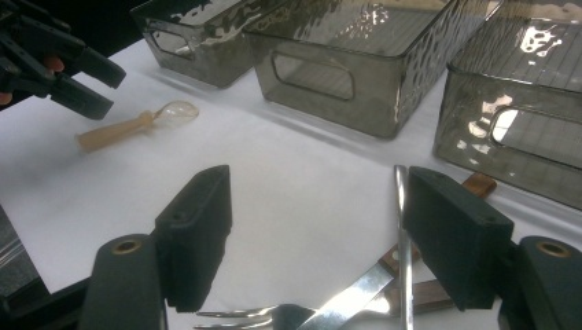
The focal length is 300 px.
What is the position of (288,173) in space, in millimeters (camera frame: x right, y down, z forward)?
(-1, 7, 246)

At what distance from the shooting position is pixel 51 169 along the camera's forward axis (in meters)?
0.307

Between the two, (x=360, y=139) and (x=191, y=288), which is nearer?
(x=191, y=288)

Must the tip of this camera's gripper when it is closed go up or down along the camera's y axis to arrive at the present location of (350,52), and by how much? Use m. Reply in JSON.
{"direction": "up", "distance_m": 0.086}

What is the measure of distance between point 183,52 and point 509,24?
34.1cm

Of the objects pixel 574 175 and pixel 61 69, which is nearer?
pixel 574 175

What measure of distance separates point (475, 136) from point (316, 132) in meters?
0.127

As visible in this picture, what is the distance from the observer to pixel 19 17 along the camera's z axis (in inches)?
9.90

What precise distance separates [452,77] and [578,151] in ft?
0.370

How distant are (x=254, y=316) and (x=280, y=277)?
0.028 meters

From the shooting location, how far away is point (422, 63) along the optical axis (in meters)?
0.233

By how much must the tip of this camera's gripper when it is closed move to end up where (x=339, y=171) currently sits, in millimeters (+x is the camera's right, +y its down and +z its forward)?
(30, -2, 126)

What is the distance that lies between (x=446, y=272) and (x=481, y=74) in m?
0.134

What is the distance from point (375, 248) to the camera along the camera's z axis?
0.624 feet

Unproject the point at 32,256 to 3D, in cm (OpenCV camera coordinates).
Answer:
(-20.5, 7.2, 23.6)

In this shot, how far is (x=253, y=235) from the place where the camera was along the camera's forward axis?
8.35 inches

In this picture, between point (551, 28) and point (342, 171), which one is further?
point (551, 28)

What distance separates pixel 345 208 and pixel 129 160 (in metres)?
0.217

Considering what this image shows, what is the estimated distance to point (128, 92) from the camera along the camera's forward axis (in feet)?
1.282

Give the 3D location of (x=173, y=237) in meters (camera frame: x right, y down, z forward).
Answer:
(-0.025, 0.016, 0.065)

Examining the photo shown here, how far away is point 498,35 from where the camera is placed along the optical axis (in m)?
0.251

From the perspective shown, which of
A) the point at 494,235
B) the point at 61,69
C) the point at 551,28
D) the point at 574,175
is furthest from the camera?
the point at 551,28

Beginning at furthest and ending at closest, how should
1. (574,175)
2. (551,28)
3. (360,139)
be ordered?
(551,28) → (360,139) → (574,175)

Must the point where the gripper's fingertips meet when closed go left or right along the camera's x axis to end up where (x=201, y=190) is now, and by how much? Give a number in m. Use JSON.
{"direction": "left", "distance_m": 0.033}

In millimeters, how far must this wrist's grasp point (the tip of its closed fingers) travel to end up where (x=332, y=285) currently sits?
95

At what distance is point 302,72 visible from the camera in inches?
13.01

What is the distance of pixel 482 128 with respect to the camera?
0.187 metres
